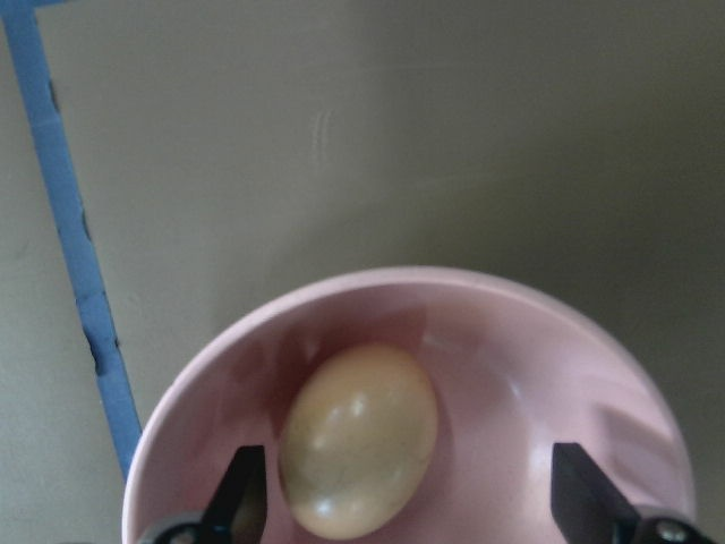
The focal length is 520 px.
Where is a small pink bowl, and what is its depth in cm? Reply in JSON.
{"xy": [527, 374], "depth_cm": 14.9}
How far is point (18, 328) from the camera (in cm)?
16.8
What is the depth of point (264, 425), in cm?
15.5
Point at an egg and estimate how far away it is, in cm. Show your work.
Pixel: (360, 425)
Opposite edges: (291, 408), (423, 474)
Size in the image = √((423 - 291)² + (474 - 408)²) = 148 px
Real size ≈ 4.1 cm
Distance = focal length · real size / size in the image = 520 · 4.1 / 148 = 14.4 cm
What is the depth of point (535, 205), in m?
0.163
